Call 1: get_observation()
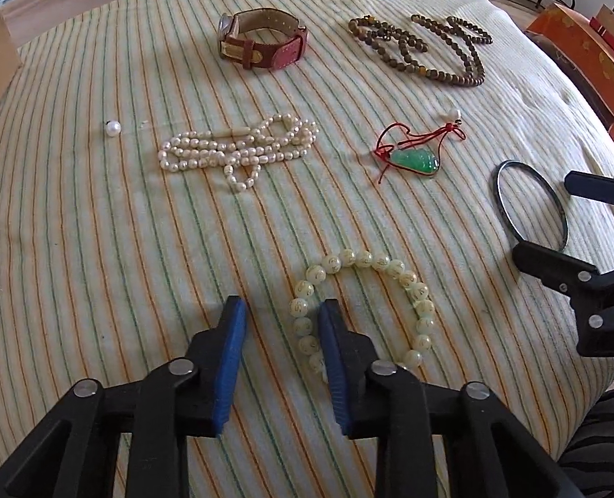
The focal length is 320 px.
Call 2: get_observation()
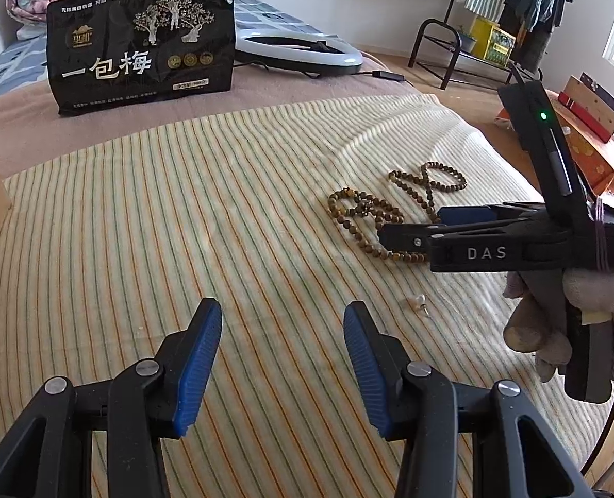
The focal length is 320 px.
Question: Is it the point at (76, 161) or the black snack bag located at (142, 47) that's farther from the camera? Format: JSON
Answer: {"answer": "black snack bag located at (142, 47)"}

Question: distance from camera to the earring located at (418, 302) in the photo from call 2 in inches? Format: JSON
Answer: {"answer_in": 8.7}

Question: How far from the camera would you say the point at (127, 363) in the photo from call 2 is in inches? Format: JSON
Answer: {"answer_in": 5.9}

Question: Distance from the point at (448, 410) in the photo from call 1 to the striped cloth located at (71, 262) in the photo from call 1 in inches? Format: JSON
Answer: {"answer_in": 6.0}

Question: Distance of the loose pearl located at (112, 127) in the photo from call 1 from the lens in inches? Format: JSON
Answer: {"answer_in": 5.3}

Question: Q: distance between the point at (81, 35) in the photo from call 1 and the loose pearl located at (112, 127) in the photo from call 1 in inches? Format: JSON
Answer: {"answer_in": 6.0}

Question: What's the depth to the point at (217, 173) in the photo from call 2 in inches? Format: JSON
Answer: {"answer_in": 10.3}

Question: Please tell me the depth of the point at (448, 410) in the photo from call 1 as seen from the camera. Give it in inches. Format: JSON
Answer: {"answer_in": 2.8}

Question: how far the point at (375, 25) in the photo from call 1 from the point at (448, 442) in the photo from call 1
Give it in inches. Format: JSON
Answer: {"answer_in": 10.7}

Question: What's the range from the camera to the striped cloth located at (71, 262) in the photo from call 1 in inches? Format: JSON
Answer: {"answer_in": 4.5}

